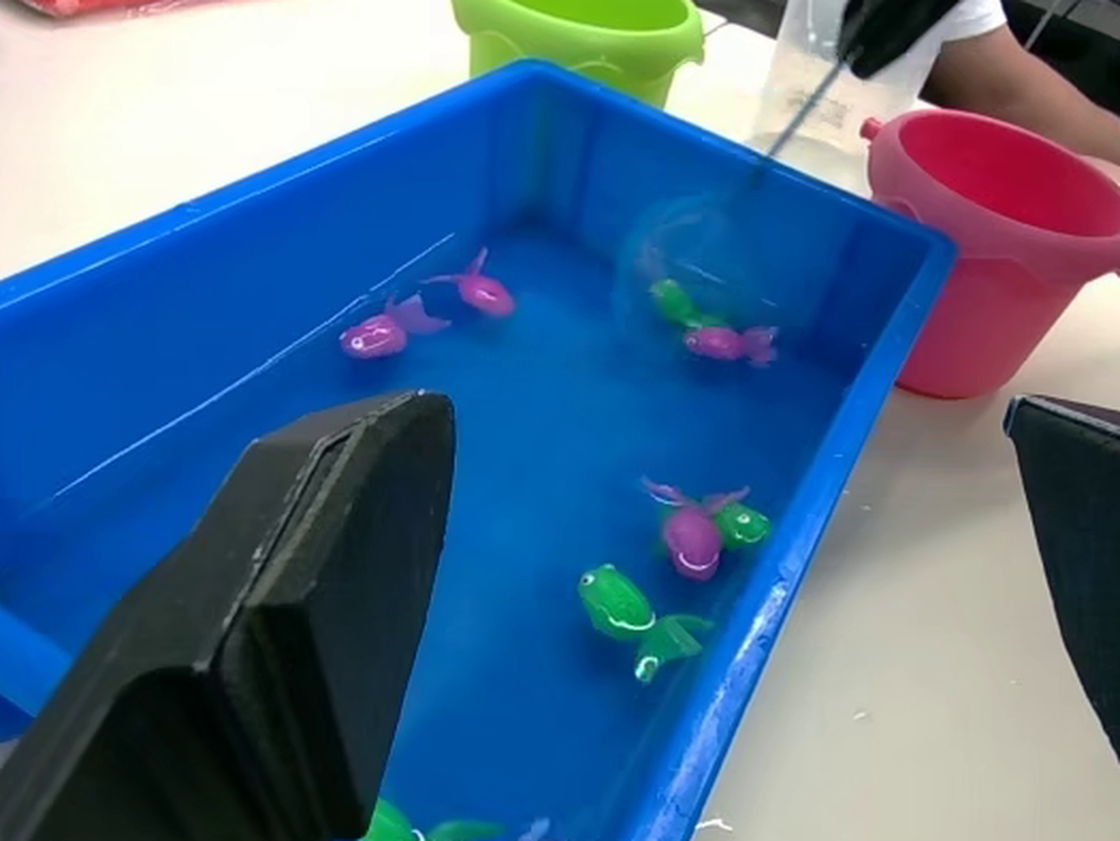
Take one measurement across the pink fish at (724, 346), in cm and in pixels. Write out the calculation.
Physical span ≈ 3.7 cm
Endpoints: (688, 346), (773, 346)
Span in pixels = 773 - 688 = 85 px
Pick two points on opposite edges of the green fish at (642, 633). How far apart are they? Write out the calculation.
Physical span ≈ 3.3 cm
Endpoints: (581, 598), (683, 656)
Span in pixels = √((683 - 581)² + (656 - 598)²) = 117 px
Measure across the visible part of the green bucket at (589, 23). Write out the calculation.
Physical span ≈ 11.2 cm
Endpoints: (450, 1), (703, 42)
Span in pixels = √((703 - 450)² + (42 - 1)²) = 256 px
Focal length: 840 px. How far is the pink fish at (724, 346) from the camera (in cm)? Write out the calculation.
Depth = focal length · physical span / span in pixels = 840 · 3.7 / 85 = 36.6 cm
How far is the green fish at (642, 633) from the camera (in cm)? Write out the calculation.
Depth = focal length · physical span / span in pixels = 840 · 3.3 / 117 = 23.7 cm
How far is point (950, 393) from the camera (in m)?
0.367
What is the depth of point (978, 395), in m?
0.370
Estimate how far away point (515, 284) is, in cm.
34.7
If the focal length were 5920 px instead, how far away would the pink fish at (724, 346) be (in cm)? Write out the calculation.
Depth = focal length · physical span / span in pixels = 5920 · 3.7 / 85 = 257.7 cm
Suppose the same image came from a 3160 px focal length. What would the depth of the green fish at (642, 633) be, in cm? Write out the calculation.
Depth = focal length · physical span / span in pixels = 3160 · 3.3 / 117 = 89.1 cm
